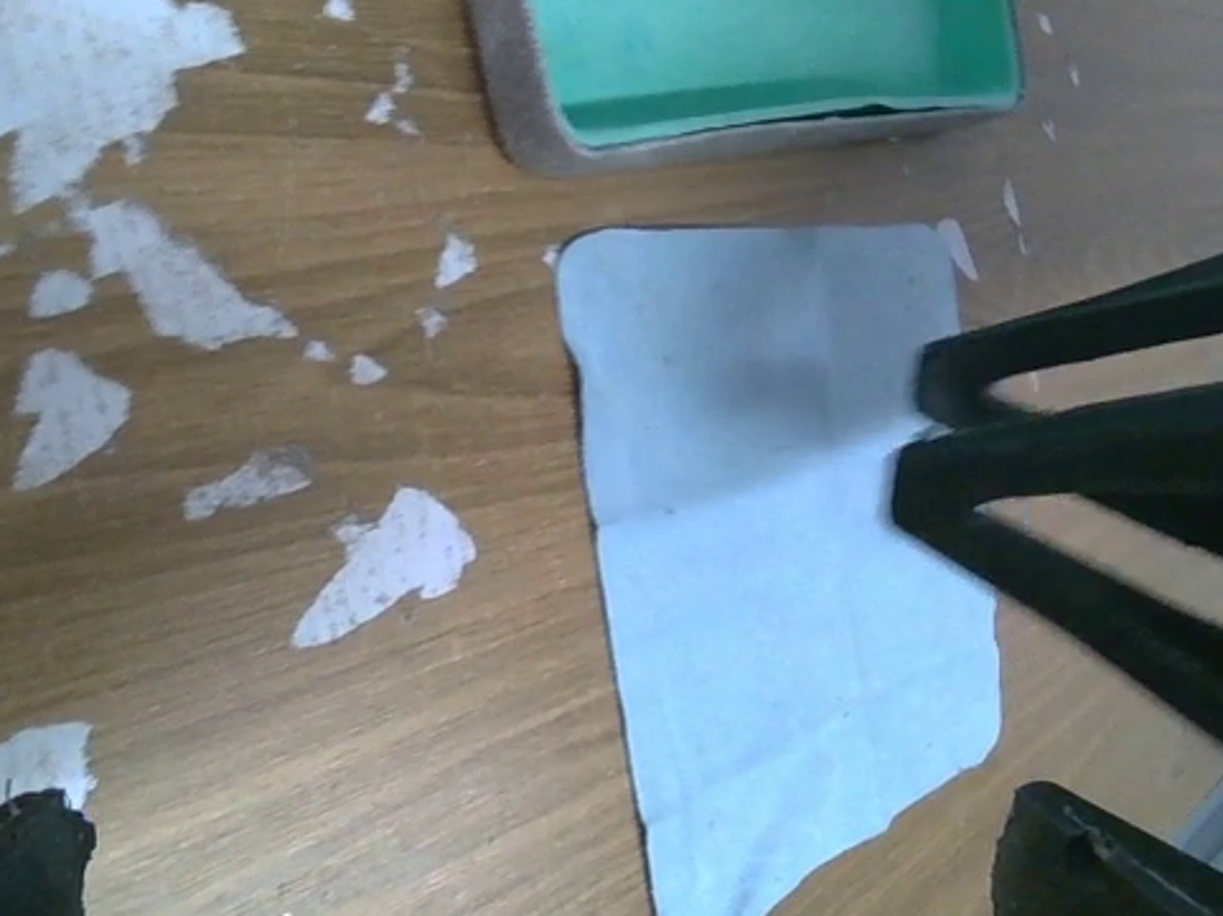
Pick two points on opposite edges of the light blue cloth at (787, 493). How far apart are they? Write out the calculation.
Physical span: about 14.0 cm
Edge pixels: (747, 229), (841, 851)
Apparent span = sqrt((841 - 747)^2 + (851 - 229)^2) = 629 px
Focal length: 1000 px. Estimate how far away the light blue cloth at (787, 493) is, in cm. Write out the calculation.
Depth = focal length * physical span / apparent span = 1000 * 14.0 / 629 = 22.3 cm
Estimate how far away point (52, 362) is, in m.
0.127
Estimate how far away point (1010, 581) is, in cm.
15.8
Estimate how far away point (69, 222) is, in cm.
12.9
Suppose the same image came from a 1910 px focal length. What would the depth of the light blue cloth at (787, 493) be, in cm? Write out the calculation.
Depth = focal length * physical span / apparent span = 1910 * 14.0 / 629 = 42.5 cm
